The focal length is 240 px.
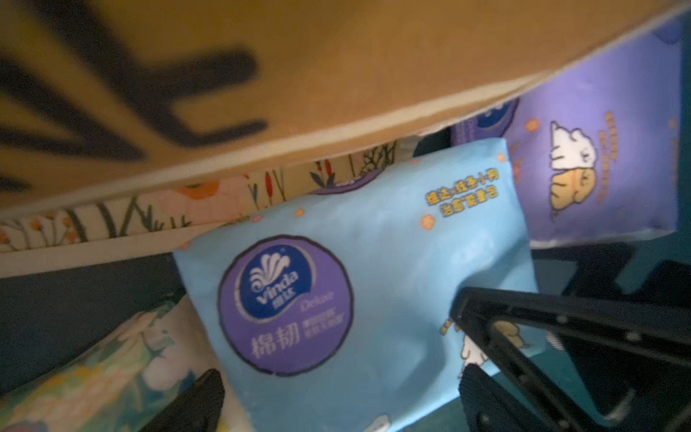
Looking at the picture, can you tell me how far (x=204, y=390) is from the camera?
0.262ft

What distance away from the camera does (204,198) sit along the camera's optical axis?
124 millimetres

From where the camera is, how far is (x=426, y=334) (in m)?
0.10

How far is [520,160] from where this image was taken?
4.54 inches

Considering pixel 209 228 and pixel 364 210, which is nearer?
pixel 364 210

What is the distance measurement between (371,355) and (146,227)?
0.399 ft

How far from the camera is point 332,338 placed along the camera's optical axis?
91mm

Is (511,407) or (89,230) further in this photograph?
(89,230)

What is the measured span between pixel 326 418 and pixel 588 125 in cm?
16.5

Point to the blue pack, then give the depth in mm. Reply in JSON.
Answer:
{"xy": [355, 261], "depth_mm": 95}

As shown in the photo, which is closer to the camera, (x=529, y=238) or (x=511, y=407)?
(x=511, y=407)

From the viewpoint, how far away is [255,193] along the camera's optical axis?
12.6 centimetres

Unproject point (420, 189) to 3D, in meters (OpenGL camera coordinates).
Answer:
(0.033, 0.013, -0.103)

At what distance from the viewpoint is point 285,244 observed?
0.09m

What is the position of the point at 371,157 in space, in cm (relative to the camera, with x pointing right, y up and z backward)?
(1.6, 3.4, -13.3)

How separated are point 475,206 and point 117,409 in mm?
150

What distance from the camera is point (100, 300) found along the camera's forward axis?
0.385ft

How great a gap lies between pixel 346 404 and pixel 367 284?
1.68 inches
